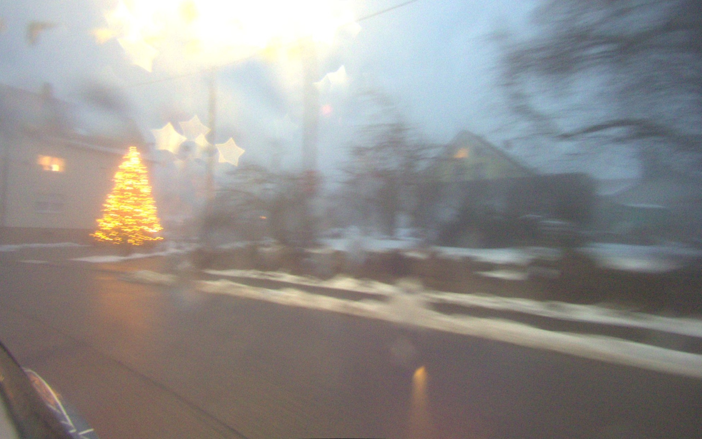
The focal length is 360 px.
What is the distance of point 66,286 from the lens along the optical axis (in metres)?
8.81

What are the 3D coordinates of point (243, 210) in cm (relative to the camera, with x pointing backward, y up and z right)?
(-1302, 26, -364)

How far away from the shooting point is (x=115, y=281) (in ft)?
32.9

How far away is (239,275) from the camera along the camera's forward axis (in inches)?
423

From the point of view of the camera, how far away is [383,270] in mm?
8117

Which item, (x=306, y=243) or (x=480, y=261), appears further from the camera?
(x=306, y=243)

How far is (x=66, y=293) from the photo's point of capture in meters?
7.84

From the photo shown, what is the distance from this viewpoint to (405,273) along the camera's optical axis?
26.2 ft

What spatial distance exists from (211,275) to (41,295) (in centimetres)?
412

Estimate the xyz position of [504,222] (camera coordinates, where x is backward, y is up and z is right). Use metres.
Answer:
(-12.63, -0.13, 5.49)

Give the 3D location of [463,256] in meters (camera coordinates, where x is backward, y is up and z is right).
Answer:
(-6.99, -0.70, 2.26)

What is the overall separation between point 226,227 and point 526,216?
35.7 feet

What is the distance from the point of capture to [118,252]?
18787 millimetres

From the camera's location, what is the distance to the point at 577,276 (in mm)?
5872

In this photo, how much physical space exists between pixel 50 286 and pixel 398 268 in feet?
28.0

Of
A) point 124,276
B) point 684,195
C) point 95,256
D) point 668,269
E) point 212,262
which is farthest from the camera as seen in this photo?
point 95,256

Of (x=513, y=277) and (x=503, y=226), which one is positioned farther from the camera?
(x=503, y=226)

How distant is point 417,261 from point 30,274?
11.9 meters

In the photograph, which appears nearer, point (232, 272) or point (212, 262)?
point (232, 272)

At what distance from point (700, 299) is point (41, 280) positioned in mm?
14018

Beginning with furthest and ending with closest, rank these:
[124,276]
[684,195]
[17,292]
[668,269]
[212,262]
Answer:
[212,262] → [124,276] → [17,292] → [684,195] → [668,269]

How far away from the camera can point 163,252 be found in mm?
17838

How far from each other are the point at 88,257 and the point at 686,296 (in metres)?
21.5
